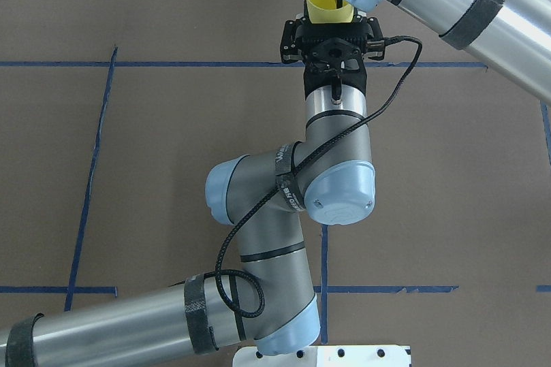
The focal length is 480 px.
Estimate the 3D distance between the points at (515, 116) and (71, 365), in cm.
74.7
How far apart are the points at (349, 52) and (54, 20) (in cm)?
70.4
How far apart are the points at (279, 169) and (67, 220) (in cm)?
48.4
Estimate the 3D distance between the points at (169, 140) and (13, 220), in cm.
27.7
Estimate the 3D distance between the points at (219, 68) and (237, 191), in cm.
41.5
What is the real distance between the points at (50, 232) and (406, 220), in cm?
59.1
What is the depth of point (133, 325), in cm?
48.4
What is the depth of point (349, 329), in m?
0.736
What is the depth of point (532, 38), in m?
0.385
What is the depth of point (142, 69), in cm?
89.1
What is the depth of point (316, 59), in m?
0.534
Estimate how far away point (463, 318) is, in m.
0.742
